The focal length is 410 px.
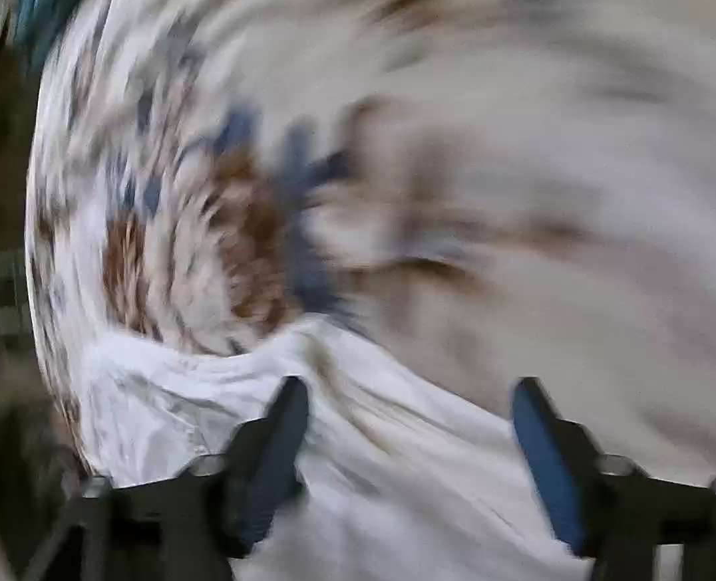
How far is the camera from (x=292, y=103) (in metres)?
0.248

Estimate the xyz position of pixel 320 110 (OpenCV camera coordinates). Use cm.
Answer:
(-2.5, -11.1, 23.6)

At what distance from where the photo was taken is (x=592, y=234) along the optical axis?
0.534ft

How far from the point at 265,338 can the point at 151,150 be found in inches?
9.23

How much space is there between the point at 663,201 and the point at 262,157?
0.240m

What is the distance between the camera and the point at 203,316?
303 mm

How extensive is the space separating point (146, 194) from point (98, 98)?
0.250 meters

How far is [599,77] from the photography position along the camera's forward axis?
0.492 feet

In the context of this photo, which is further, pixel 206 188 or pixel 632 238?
pixel 206 188

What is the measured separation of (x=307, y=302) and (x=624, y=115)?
0.660ft

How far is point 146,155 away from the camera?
35.6 centimetres

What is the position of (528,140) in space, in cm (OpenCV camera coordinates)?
(8.0, -7.2, 17.4)

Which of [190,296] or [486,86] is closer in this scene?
[486,86]

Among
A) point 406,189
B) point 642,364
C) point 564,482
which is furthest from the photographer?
point 406,189

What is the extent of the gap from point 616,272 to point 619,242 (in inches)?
0.53

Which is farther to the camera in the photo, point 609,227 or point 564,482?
point 609,227

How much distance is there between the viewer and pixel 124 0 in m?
0.420

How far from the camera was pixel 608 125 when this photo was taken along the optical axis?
152 mm

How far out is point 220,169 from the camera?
0.289m

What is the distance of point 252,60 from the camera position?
26.8cm

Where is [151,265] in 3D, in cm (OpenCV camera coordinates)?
(-19.4, -2.2, 34.9)

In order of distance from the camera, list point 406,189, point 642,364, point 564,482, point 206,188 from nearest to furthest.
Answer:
point 564,482, point 642,364, point 406,189, point 206,188

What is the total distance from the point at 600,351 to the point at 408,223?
0.377 ft
